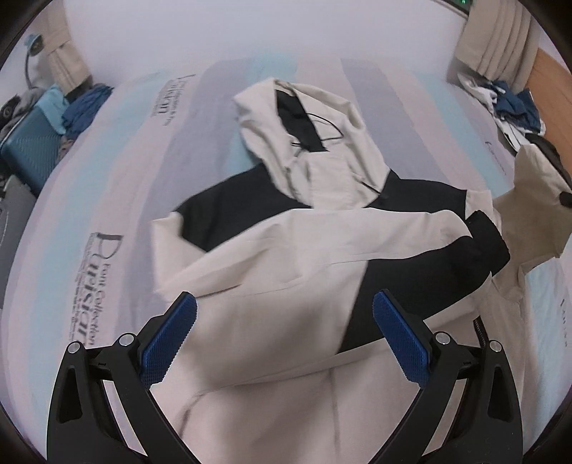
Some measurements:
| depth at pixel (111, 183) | 34.6cm |
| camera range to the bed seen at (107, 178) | 35.3cm |
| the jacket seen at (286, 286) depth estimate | 21.3cm |
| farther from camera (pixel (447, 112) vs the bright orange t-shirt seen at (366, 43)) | not in frame |
